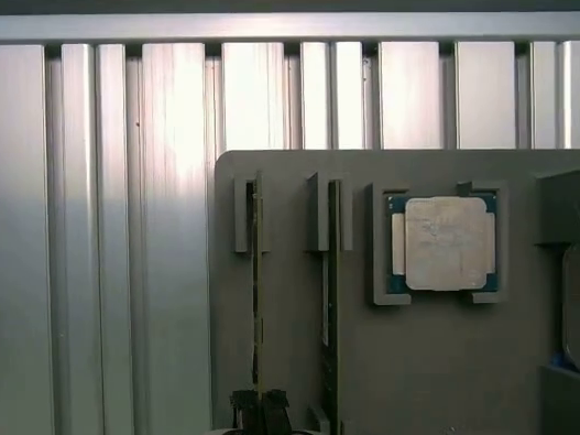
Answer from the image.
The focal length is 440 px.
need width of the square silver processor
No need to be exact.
4 cm.
